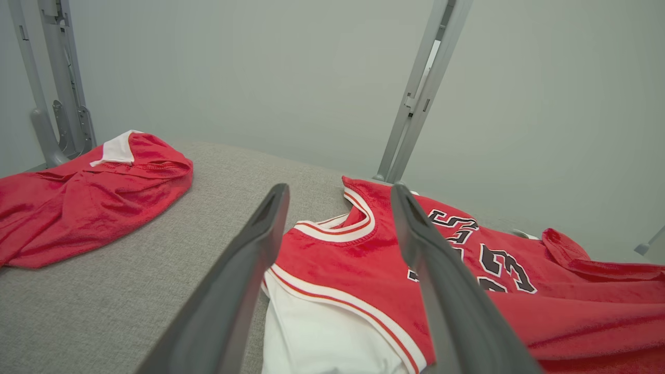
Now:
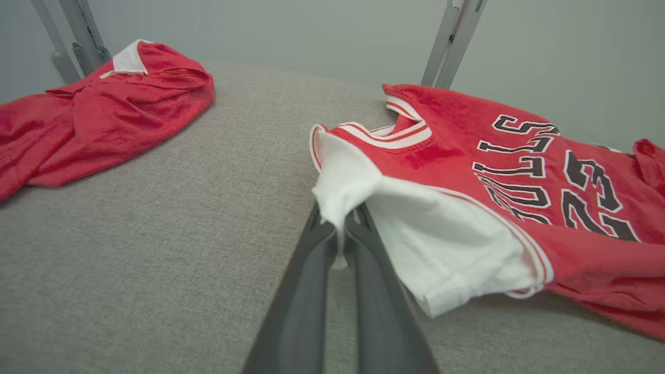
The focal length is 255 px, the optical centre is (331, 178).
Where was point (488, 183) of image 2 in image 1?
hidden
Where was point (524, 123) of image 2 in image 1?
[452, 218]
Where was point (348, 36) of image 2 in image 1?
[318, 121]
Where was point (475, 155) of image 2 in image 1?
hidden
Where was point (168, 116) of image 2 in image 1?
[148, 202]
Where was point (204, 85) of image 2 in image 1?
[185, 174]
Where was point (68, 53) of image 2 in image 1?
[48, 112]
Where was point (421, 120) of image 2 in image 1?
[368, 214]
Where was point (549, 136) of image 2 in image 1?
[469, 230]
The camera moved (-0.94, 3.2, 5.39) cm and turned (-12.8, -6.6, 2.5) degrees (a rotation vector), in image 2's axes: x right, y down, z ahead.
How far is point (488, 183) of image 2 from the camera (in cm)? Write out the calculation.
Match in image 1: hidden, so can't triangulate
Depth ≈ 23.1 cm
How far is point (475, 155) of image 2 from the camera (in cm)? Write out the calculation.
Match in image 1: hidden, so can't triangulate
Depth ≈ 26.4 cm
